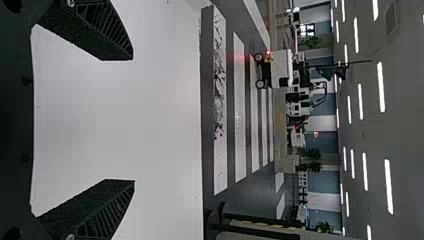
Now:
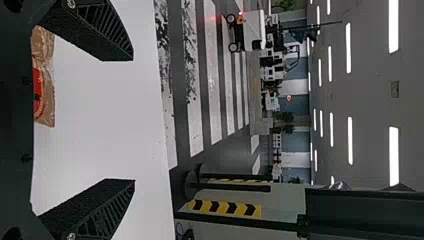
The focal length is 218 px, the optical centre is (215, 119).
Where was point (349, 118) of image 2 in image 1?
[386, 160]
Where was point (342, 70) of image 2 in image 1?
[375, 108]
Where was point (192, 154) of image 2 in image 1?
[216, 192]
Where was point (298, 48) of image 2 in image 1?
[325, 84]
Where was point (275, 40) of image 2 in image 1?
[301, 76]
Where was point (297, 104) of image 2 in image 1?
[324, 141]
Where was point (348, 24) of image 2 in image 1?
[379, 63]
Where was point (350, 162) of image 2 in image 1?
[390, 210]
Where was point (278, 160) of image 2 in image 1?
[304, 200]
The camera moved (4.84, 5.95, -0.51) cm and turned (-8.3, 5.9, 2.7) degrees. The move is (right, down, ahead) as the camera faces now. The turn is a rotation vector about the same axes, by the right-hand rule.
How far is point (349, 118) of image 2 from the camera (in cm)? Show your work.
In image 1: (386, 160)
Lens distortion: small
Without the rotation = (386, 160) rotated by (8.3, -5.9, -2.7) degrees = (351, 119)
Parallax in x = 351 − 349 = 2 px, too small to triangulate
Estimated depth ≈ 570.5 cm
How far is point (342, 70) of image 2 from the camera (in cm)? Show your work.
In image 1: (375, 108)
Lens distortion: small
Without the rotation = (375, 108) rotated by (8.3, -5.9, -2.7) degrees = (344, 71)
Parallax in x = 344 − 342 = 2 px, too small to triangulate
Estimated depth ≈ 625.4 cm
